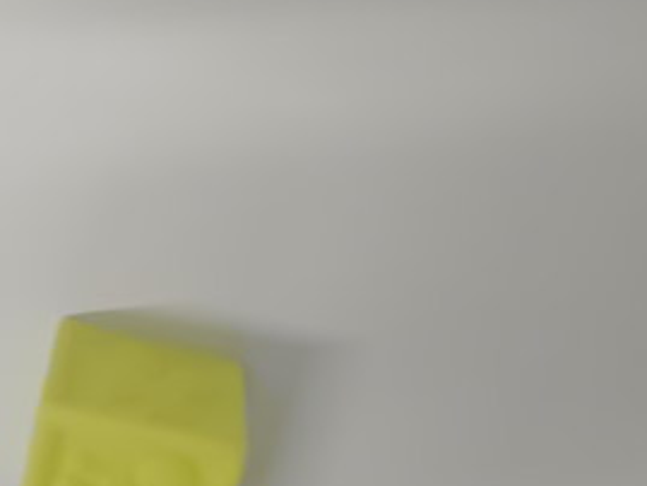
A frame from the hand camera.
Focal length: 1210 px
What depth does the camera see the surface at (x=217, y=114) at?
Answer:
0.335 m
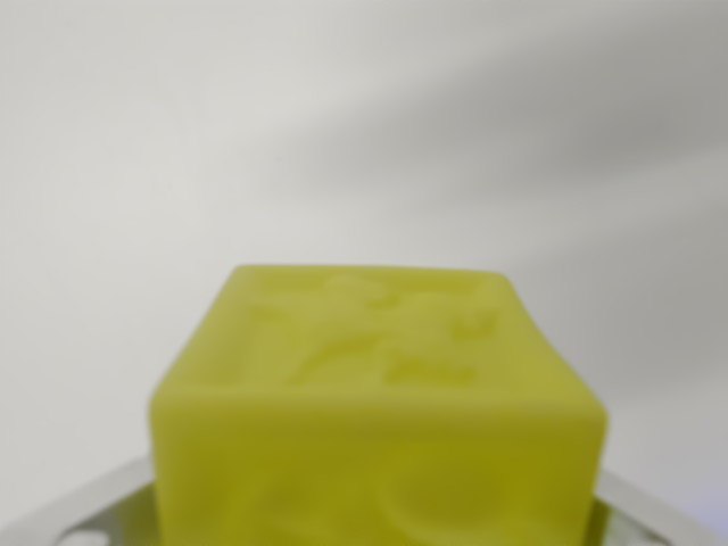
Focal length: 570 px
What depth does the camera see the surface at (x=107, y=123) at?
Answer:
0.351 m
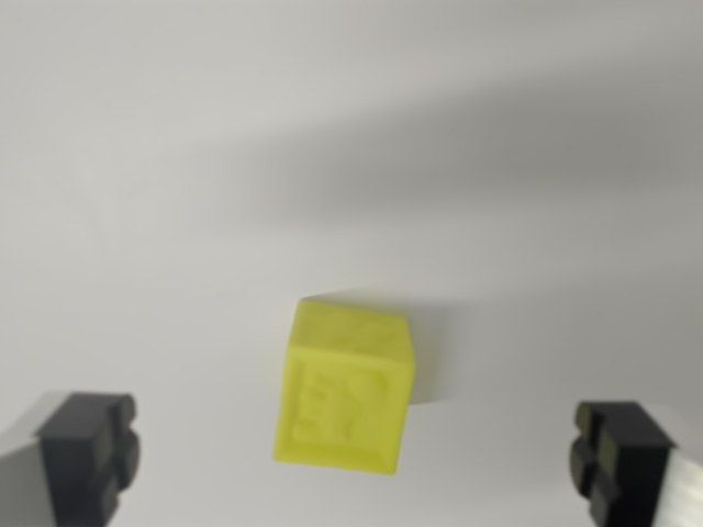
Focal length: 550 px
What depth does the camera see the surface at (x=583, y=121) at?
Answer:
0.254 m
